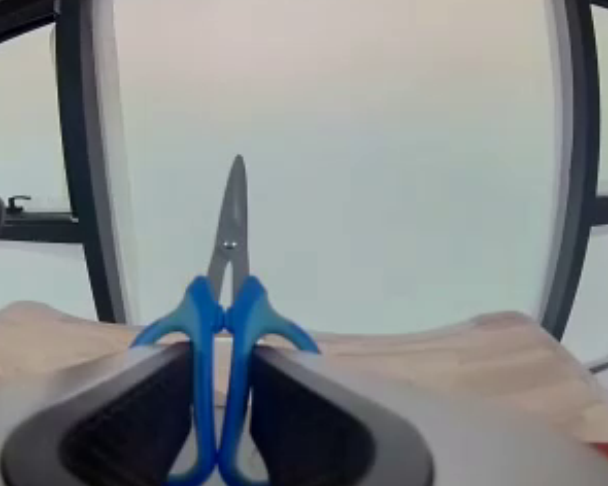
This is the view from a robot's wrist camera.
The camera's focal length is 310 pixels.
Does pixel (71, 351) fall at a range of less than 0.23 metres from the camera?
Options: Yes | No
No
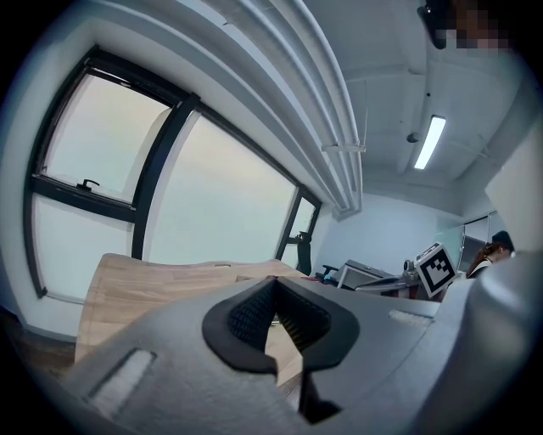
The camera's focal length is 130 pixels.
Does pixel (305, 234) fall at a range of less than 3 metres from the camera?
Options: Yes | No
Yes
